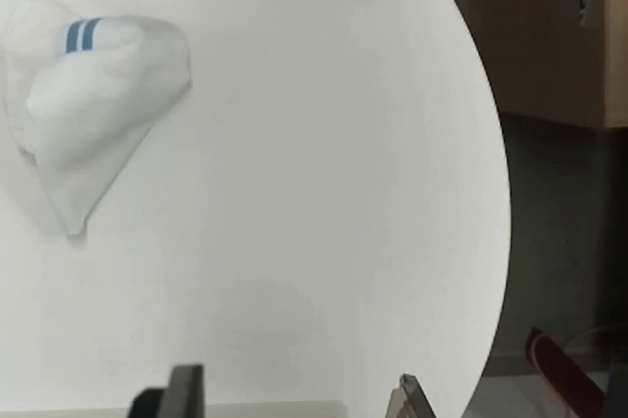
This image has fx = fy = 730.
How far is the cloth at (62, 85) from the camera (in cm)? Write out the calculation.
Physical span ≈ 15.0 cm
Edges: (0, 40), (139, 143)
Apparent span = sqrt((139 - 0)^2 + (143 - 40)^2) = 173 px
Distance = focal length * physical span / apparent span = 730 * 15.0 / 173 = 63.3 cm
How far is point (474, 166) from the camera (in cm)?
70.5
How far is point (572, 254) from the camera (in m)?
1.582
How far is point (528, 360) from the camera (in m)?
1.592
